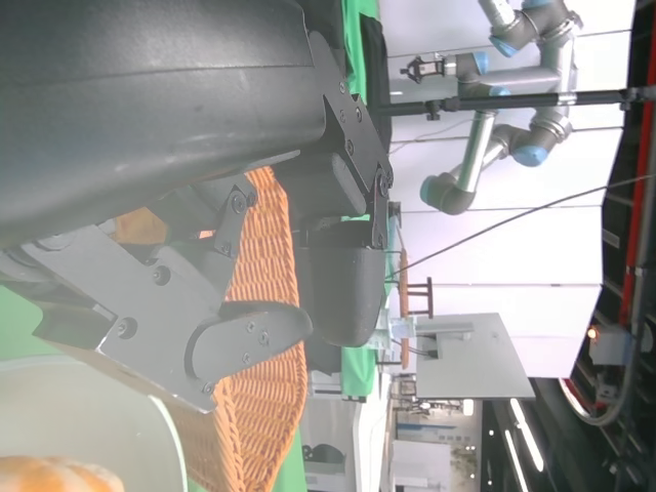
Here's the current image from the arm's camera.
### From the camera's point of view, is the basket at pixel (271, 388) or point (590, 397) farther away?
Farther: point (590, 397)

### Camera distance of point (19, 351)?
Somewhere near 0.229 m.

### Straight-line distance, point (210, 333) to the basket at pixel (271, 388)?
Somewhere around 0.384 m.

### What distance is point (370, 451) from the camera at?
Its depth is about 1.263 m.

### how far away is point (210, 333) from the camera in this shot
The camera is 0.104 m from point (210, 333).

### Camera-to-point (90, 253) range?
Approximately 0.077 m.

